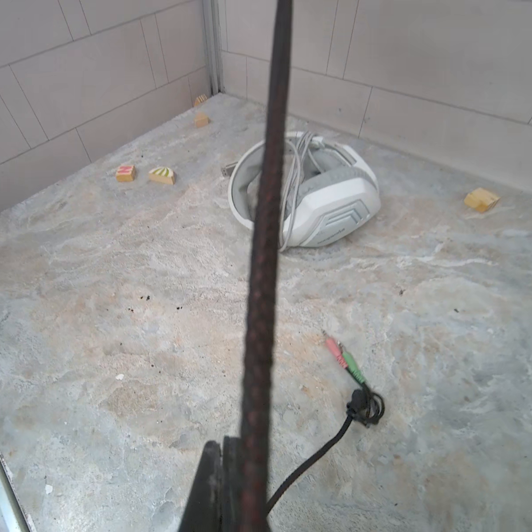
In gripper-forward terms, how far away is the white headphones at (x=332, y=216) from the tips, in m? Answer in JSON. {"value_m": 0.287}
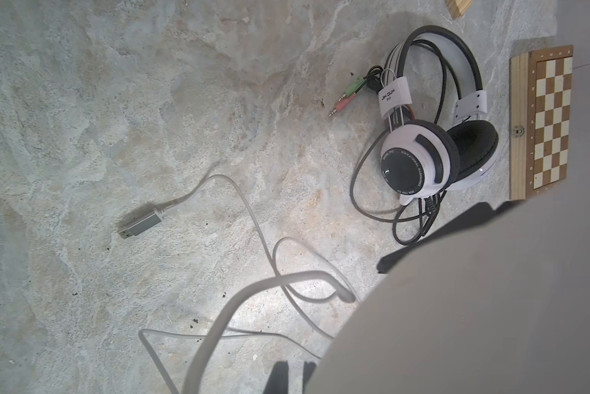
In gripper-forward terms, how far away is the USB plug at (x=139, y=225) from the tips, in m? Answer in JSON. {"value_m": 0.210}
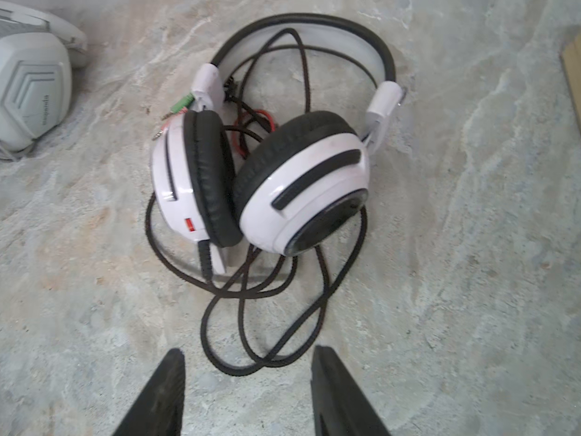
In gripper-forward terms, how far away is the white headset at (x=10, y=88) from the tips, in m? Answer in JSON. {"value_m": 0.250}
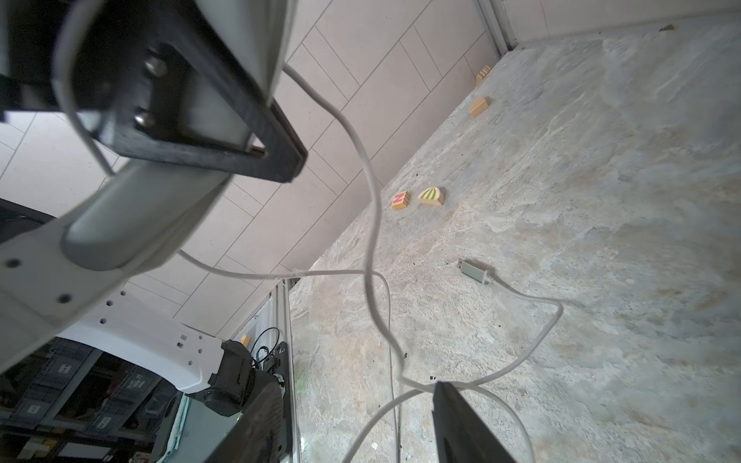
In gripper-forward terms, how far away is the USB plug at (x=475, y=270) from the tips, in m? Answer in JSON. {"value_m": 0.217}
